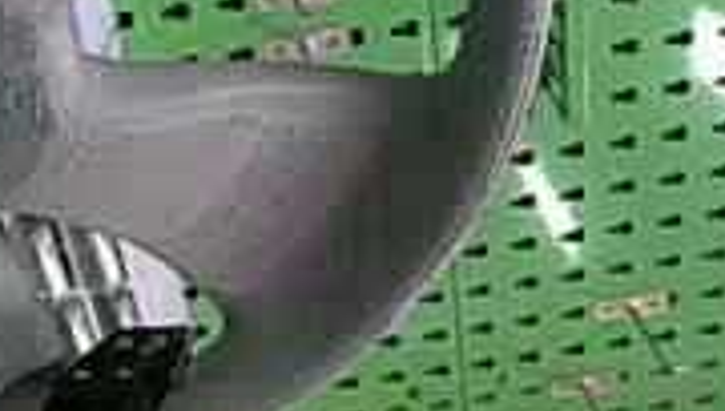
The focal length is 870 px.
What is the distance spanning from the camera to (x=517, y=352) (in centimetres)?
98.8

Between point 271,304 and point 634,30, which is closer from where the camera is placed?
point 271,304

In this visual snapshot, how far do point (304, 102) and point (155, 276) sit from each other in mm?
579

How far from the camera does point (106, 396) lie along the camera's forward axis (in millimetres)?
243

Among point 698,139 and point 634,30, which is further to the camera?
point 698,139

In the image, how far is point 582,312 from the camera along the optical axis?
3.180ft

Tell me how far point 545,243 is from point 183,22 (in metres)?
0.43

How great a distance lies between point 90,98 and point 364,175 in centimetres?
8.2

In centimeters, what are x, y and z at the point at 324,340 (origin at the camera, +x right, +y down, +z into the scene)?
(-1.2, 3.8, 25.1)

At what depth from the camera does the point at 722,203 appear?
0.92 meters

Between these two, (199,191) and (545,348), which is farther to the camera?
(545,348)

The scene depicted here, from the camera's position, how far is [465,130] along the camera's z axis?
225mm

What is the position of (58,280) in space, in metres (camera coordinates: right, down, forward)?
(-0.241, 0.059, 0.675)

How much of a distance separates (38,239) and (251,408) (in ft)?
1.49

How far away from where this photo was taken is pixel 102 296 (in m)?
0.70

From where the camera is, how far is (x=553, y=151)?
33.93 inches

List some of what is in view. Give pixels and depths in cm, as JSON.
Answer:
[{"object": "hub", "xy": [30, 98], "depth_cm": 17.7}]

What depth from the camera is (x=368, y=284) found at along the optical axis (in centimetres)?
24.6
